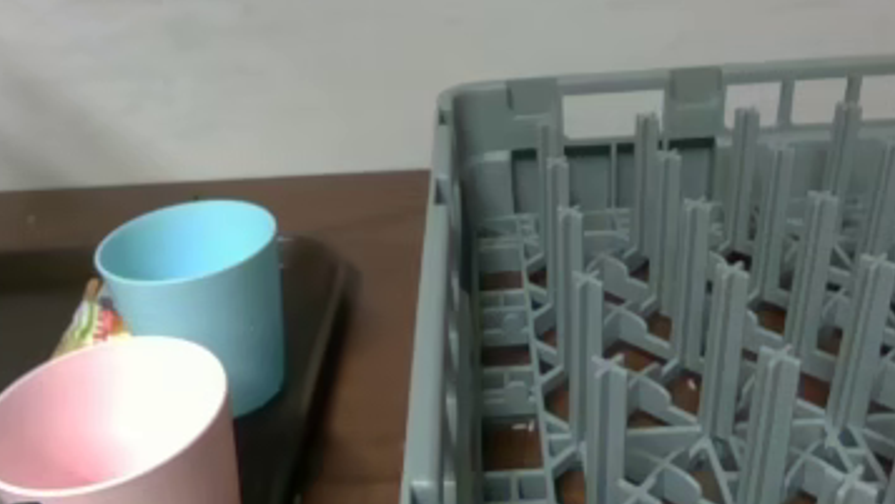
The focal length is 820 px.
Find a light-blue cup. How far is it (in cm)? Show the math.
Pixel: (196, 309)
Edges: (122, 315), (280, 303)
Size in pixels = sqrt((280 - 122)^2 + (315 - 303)^2) = 158 px
Actual size: about 6.5 cm
Depth = focal length * actual size / size in pixels = 820 * 6.5 / 158 = 33.7 cm
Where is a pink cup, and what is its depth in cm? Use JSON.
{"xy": [101, 440], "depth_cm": 29.0}
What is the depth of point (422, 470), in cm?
20.2
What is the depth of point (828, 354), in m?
0.383
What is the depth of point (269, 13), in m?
0.573
